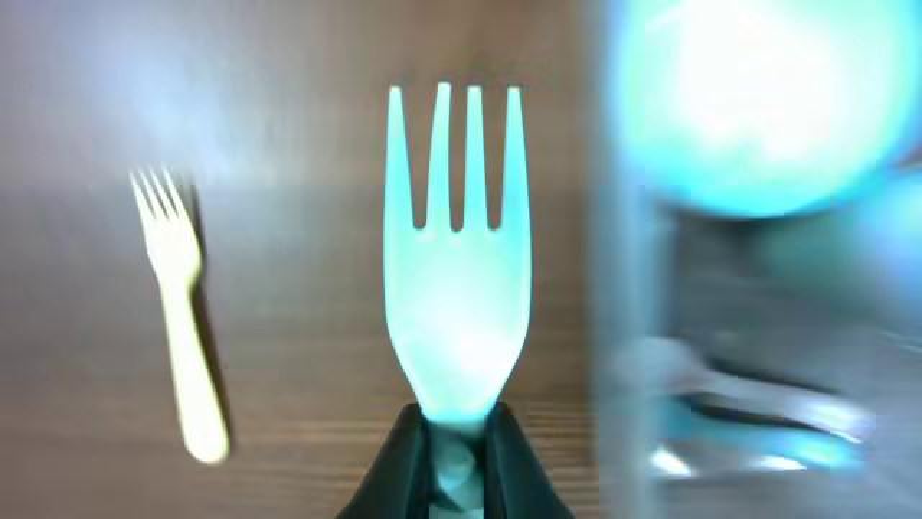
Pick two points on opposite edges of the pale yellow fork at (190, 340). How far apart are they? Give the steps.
True size ~ 16.4 cm
Edge pixels: (158, 176), (215, 463)
Size in the image = sqrt((215 - 158)**2 + (463 - 176)**2) = 293 px
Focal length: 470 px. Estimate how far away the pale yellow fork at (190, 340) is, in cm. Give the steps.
Distance = focal length * true size / size in the image = 470 * 16.4 / 293 = 26.3 cm
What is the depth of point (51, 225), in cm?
24.3
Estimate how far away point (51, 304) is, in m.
0.250
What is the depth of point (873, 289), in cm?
25.9
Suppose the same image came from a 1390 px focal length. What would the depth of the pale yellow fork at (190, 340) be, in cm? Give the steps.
Distance = focal length * true size / size in the image = 1390 * 16.4 / 293 = 77.8 cm
